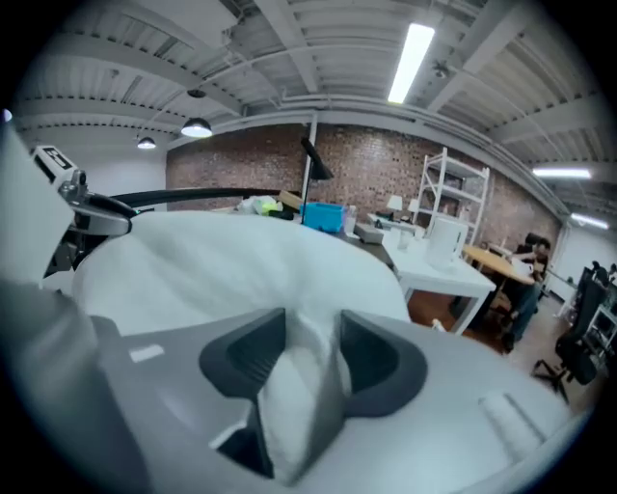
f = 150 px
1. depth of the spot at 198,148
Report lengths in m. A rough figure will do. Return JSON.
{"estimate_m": 3.3}
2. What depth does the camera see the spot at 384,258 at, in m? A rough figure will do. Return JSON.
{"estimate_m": 0.6}
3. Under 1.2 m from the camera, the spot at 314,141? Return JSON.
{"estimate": false}
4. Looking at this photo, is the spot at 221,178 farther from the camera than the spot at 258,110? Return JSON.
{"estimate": true}
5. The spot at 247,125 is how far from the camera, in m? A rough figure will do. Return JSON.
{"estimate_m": 2.7}
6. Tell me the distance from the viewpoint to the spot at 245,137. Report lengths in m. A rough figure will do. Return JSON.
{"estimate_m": 2.9}
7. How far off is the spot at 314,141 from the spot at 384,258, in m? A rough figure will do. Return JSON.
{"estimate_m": 2.7}
